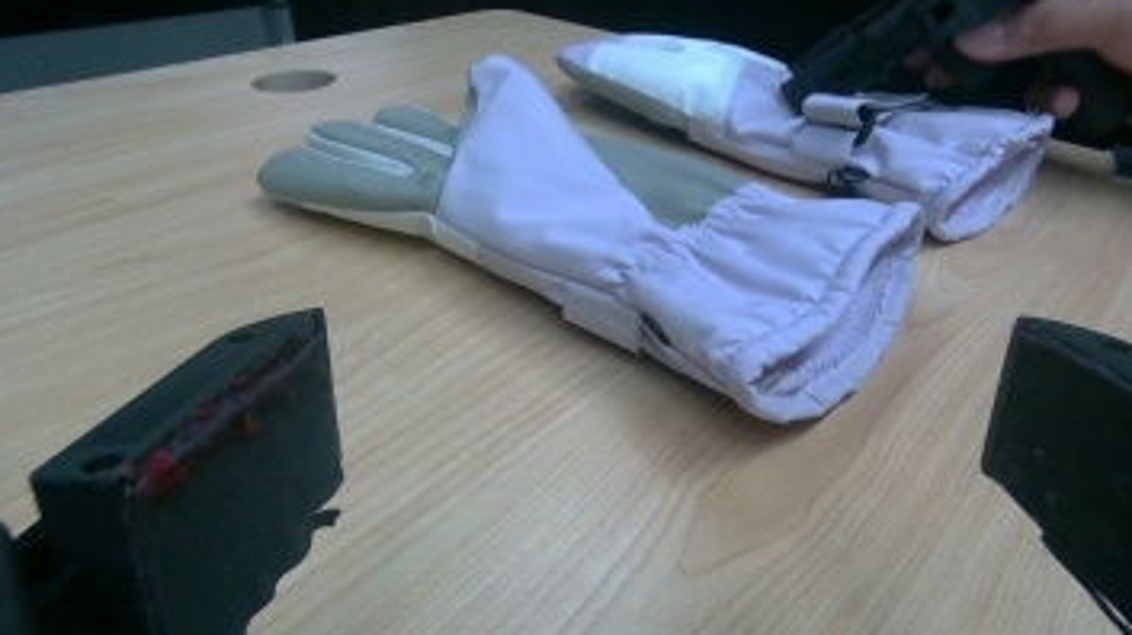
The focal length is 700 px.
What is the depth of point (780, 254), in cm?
19.8
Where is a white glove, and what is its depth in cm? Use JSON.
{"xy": [755, 293], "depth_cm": 19.2}
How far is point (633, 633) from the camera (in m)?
0.140
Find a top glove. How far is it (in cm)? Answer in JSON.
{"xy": [893, 149], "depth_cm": 29.3}
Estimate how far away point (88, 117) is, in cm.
37.3
